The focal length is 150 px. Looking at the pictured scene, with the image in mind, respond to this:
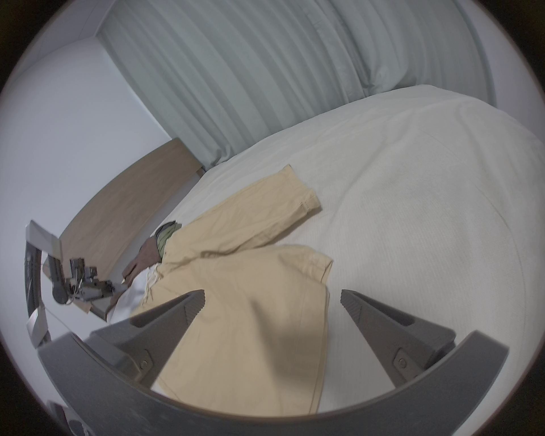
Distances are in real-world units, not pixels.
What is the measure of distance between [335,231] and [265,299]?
11.4 cm

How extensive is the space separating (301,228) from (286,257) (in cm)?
6.4

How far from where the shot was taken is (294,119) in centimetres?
93.9

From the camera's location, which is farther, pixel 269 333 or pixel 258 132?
pixel 258 132

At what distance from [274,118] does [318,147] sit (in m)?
0.777

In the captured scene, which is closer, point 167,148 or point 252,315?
point 252,315

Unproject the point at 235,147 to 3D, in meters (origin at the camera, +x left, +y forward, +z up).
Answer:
(0.321, 1.187, 0.620)

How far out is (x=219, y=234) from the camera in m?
0.239

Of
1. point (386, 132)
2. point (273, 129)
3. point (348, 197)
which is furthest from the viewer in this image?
point (273, 129)

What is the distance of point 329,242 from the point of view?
0.165 meters

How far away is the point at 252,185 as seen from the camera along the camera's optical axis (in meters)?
0.410

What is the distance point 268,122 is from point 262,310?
1.189m

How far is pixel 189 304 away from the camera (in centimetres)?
7.1

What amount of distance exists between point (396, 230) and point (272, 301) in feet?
0.494

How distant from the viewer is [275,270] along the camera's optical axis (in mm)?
151

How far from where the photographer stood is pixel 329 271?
141mm

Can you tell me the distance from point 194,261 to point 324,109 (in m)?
1.151

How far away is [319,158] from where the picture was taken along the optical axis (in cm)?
34.2

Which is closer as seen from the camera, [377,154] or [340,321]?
[340,321]

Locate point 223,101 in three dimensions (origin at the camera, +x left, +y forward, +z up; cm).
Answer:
(37.4, 91.1, 90.0)

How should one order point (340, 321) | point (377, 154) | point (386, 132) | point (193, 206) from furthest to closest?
point (193, 206) > point (386, 132) > point (377, 154) > point (340, 321)

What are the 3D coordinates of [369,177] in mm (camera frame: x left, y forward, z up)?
(-154, 200, 65)

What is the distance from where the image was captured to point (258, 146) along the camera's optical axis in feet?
2.969
